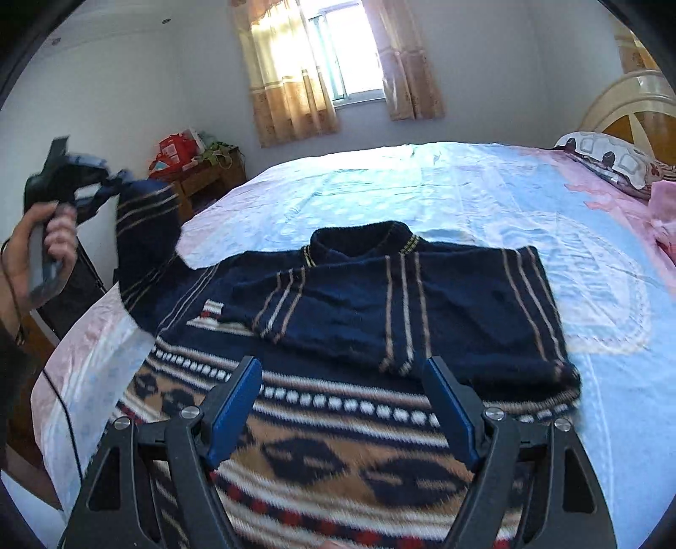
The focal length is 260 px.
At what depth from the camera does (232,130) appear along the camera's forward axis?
2.006 m

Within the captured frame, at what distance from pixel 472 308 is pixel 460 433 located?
180 millimetres

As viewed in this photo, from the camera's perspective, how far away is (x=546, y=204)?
1.253 ft

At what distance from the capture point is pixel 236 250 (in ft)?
1.604

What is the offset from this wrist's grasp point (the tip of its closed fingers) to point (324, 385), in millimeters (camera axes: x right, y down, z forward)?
(-14, 40, 71)

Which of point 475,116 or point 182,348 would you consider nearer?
point 182,348

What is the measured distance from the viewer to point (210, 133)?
2.067m

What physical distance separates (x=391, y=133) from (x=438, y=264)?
1880 mm

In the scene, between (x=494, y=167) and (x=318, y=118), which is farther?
(x=318, y=118)

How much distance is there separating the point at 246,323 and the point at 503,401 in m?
0.263

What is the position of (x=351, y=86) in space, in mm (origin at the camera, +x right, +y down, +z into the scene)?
(81, -1648, 1619)

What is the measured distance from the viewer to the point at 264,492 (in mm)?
131

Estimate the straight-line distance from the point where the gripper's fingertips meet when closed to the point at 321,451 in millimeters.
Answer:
78

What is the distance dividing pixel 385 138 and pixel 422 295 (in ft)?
6.317

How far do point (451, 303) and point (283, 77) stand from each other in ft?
7.470

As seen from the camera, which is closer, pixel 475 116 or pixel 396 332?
pixel 396 332

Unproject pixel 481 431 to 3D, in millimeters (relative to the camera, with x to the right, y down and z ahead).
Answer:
(43, 43, 63)

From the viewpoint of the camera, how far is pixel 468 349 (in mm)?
192

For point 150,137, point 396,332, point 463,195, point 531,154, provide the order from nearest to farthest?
point 396,332
point 463,195
point 531,154
point 150,137

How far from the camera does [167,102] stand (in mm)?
1673

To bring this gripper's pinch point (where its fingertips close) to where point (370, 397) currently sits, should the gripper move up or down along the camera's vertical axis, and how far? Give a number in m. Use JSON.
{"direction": "down", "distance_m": 0.043}

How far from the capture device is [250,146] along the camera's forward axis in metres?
2.074

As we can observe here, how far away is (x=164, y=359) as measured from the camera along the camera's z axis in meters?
0.264

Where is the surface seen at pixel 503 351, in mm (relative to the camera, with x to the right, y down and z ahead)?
(132, 49, 177)

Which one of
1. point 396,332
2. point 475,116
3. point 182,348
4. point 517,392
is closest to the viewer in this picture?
point 517,392

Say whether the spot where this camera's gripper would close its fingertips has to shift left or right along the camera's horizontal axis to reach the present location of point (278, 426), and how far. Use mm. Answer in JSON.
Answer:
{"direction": "left", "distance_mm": 49}

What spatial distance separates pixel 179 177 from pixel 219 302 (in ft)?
6.235
